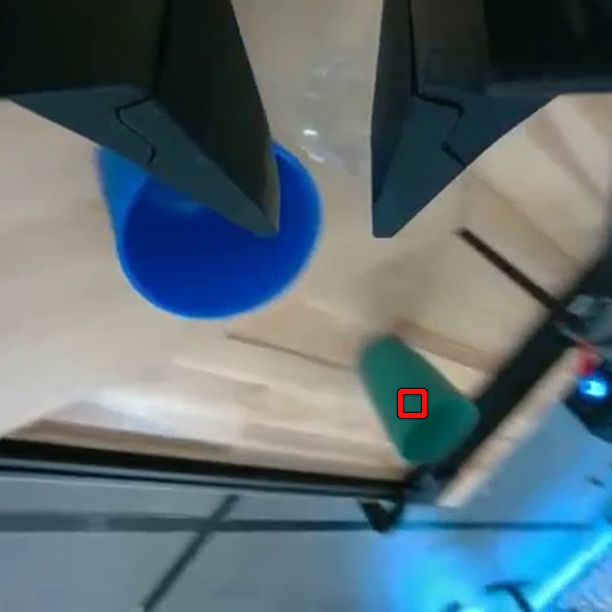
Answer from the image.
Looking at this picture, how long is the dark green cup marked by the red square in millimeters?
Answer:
124 millimeters
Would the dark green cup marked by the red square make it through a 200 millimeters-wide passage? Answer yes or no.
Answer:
Yes
